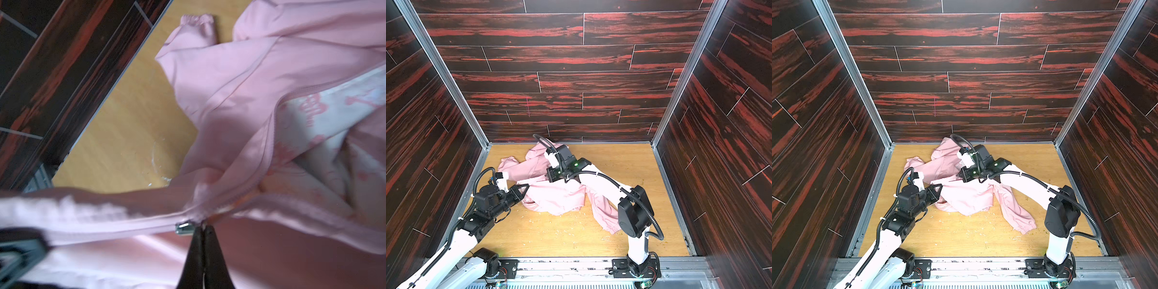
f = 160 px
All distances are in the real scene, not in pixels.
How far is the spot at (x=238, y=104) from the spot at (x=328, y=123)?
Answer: ~12.2 cm
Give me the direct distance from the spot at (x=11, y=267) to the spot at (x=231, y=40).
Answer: ~41.8 cm
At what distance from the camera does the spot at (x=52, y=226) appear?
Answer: ~10.9 cm
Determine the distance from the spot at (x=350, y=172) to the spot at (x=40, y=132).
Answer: ~69.8 cm
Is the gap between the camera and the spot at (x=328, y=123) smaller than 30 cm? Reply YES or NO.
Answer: YES
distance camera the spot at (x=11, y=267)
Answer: ~10.6 cm
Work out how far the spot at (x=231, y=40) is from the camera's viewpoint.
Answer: ~34.5 cm
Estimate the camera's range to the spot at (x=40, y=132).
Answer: ~49.1 cm
